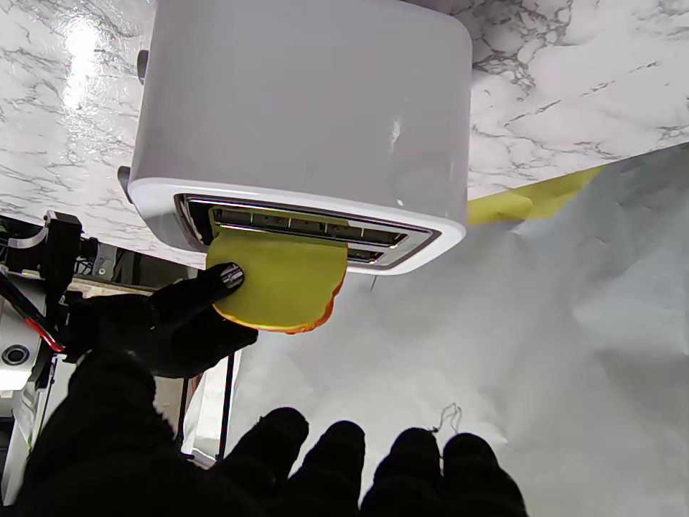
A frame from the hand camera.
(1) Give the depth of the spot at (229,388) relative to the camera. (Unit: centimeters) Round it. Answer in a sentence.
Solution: The distance between the lens and the spot at (229,388) is 109cm.
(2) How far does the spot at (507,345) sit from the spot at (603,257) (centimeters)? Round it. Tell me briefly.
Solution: Straight-line distance, the spot at (603,257) to the spot at (507,345): 23cm.
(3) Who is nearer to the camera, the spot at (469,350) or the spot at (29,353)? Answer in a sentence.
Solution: Depth-wise, of the spot at (469,350) and the spot at (29,353), the nearer is the spot at (29,353).
